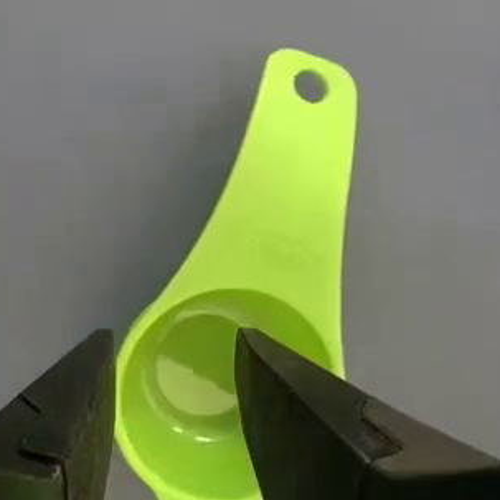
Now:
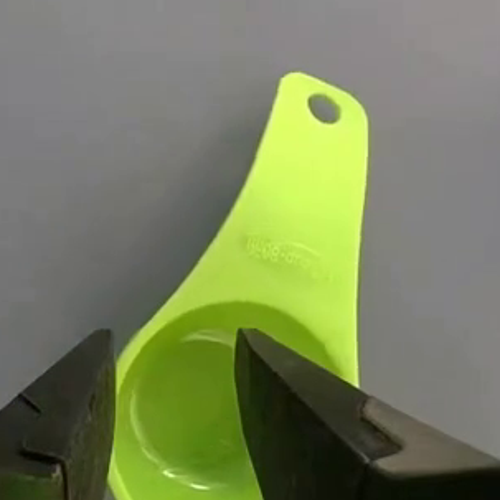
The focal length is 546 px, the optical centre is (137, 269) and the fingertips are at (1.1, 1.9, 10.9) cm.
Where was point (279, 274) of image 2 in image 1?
[269, 262]
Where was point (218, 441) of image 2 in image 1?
[223, 396]
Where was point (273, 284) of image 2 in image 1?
[264, 272]
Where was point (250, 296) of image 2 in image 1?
[243, 283]
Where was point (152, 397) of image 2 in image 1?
[160, 366]
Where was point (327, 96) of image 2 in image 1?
[315, 72]
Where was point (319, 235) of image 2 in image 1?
[305, 221]
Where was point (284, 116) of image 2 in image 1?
[270, 98]
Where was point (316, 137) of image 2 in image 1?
[302, 118]
